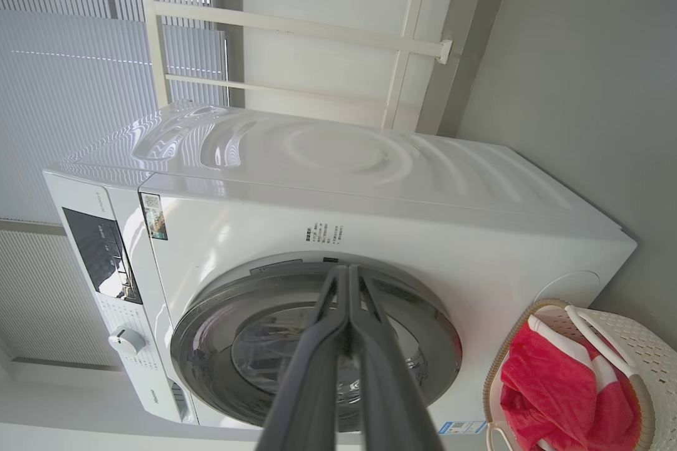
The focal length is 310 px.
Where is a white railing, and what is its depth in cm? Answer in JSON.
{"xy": [402, 42], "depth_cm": 110.6}
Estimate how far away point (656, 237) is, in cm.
44.3
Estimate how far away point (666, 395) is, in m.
0.295
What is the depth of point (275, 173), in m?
0.459
